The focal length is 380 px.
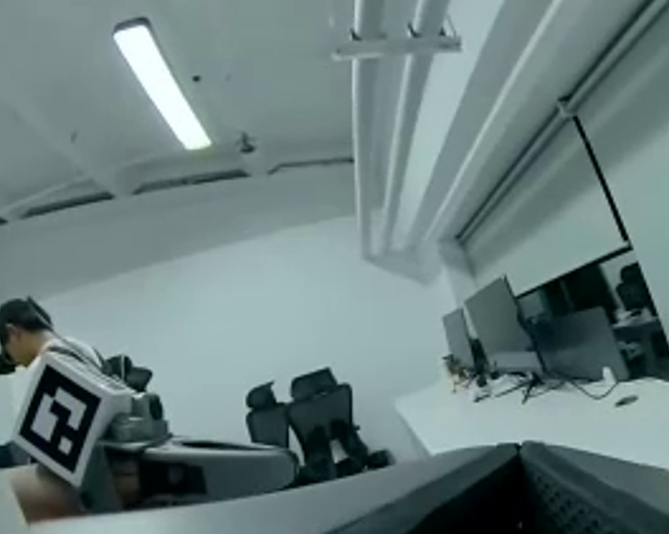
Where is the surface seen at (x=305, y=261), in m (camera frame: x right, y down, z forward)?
(-0.273, -0.047, 3.830)

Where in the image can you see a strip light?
(165, 87)

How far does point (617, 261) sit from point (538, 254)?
1.959 ft

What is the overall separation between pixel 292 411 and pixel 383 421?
3.091 feet

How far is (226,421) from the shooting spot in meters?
3.425

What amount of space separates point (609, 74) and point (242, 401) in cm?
351.7

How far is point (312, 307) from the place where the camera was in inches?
144.77

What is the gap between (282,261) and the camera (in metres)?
3.847

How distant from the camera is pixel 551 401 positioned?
109.7 cm

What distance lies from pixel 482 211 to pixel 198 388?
2.827 m

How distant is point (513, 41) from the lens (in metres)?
1.150

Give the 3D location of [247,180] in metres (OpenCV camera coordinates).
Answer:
(-0.918, -0.863, 4.197)

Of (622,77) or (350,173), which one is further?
(350,173)

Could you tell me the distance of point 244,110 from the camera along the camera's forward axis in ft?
11.115

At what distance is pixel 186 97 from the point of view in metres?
2.426

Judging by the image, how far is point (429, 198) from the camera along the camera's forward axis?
2.555m

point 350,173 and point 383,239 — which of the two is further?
point 350,173

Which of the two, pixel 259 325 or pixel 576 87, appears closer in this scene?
pixel 576 87
